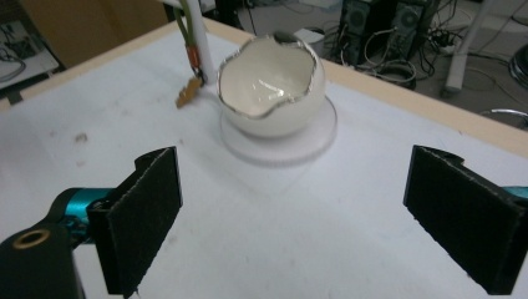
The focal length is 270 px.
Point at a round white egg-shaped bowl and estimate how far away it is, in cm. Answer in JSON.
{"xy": [272, 79], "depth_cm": 36.5}
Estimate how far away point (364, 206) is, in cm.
29.5
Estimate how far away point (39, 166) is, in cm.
36.6
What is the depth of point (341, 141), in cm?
36.1
